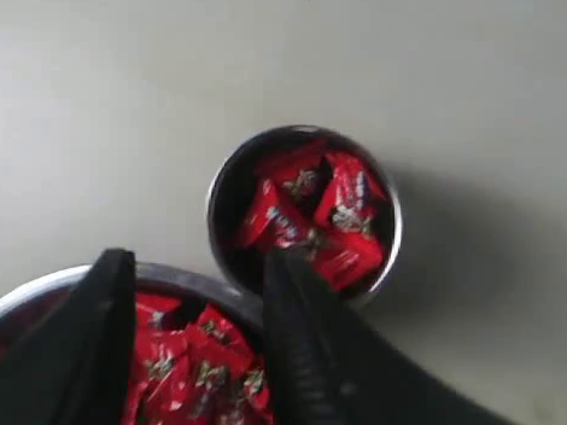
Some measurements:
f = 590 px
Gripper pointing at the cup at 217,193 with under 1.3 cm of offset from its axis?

no

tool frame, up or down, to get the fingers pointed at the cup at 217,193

down

